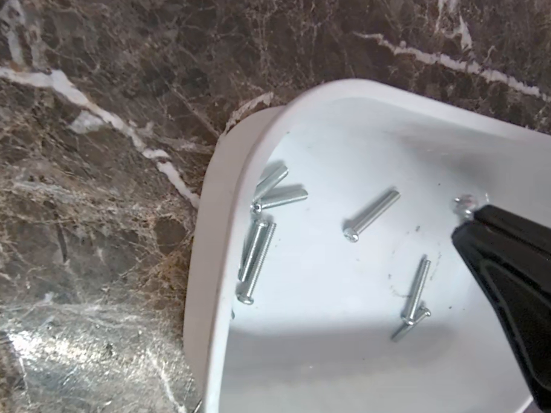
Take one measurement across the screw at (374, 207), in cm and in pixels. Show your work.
Actual span ≈ 4.1 cm
Edge pixels: (346, 237), (392, 189)
Span in the image = √((392 − 346)² + (237 − 189)²) = 66 px
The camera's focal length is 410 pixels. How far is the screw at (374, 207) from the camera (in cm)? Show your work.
Distance from the camera = focal length × actual span ÷ span in the image = 410 × 4.1 ÷ 66 = 25.5 cm
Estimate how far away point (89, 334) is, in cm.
19.3
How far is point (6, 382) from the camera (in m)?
0.182
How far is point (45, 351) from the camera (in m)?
0.186
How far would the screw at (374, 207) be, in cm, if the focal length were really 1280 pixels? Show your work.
Distance from the camera = focal length × actual span ÷ span in the image = 1280 × 4.1 ÷ 66 = 79.5 cm
